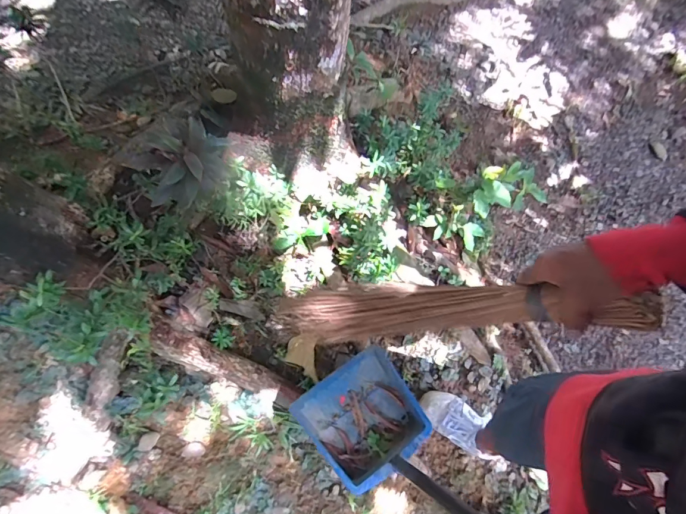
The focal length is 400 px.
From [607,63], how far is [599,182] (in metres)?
0.82

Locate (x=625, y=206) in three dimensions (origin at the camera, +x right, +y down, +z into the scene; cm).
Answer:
(138.7, -24.7, 194.8)

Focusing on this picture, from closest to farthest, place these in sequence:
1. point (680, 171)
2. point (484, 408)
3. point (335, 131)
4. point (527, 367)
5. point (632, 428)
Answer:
point (632, 428) → point (335, 131) → point (484, 408) → point (527, 367) → point (680, 171)

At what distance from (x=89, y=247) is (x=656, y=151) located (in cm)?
259.2

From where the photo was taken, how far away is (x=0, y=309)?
1054 millimetres

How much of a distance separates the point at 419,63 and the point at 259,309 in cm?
147.4

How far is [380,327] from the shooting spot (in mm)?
653

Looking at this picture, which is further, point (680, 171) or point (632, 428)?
point (680, 171)

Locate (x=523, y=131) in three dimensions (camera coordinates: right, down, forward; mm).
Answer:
(892, -624, 1966)

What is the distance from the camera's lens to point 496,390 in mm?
1196

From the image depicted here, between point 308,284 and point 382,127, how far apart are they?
519mm

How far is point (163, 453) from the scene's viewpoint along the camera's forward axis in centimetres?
105.8

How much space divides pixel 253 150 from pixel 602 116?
2007mm

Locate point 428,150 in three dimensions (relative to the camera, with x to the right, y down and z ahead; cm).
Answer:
(27.6, -34.4, 128.4)

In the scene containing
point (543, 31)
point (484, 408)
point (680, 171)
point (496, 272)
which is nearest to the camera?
point (484, 408)

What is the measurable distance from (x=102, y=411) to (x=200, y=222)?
21.60 inches

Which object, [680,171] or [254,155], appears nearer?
[254,155]

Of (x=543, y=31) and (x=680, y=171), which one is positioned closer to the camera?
(x=680, y=171)

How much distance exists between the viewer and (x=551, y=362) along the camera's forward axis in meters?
1.35

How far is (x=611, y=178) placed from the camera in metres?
2.00

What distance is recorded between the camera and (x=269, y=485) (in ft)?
3.52

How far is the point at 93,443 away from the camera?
1040 mm

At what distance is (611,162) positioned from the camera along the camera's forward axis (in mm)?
2031
